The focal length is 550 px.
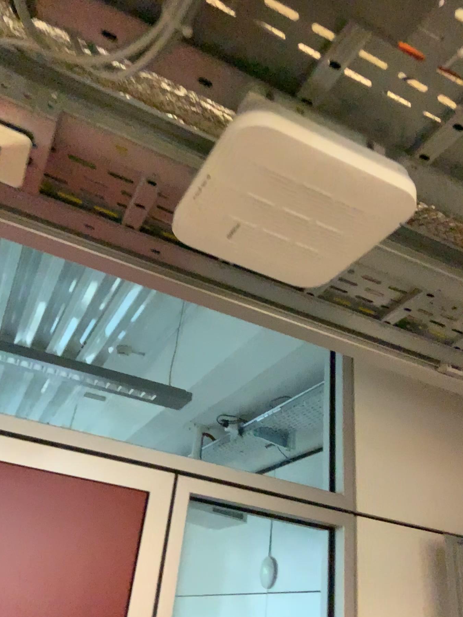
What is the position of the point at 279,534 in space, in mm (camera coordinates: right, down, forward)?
(265, 1240, 3033)

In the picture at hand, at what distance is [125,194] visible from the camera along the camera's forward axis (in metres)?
0.74

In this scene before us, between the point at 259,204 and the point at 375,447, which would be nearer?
the point at 259,204

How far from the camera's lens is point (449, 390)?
4.15 feet

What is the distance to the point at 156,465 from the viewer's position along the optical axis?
120 centimetres

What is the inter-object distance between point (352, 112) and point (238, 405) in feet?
9.33

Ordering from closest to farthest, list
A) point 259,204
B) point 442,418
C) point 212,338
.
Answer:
point 259,204
point 442,418
point 212,338

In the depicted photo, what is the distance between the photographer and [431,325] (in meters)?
0.93

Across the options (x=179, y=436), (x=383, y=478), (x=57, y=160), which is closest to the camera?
(x=57, y=160)

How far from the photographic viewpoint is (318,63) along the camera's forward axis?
530 mm

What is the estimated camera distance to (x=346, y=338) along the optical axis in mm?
982

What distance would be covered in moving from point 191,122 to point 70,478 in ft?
2.43

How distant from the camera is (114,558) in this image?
1094 mm

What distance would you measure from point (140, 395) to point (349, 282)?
5.37 feet

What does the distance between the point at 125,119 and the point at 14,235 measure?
0.87 feet

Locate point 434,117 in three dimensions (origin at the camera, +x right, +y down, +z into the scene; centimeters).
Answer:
(21, -20, 57)

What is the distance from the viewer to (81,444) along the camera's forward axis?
1.16 metres

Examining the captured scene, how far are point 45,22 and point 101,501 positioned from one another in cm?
89

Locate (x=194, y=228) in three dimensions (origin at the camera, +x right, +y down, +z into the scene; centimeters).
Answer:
(-4, -10, 67)

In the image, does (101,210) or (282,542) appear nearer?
(101,210)

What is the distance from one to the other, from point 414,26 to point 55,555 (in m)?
1.04

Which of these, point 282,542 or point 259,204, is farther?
point 282,542

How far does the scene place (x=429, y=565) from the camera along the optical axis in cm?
138
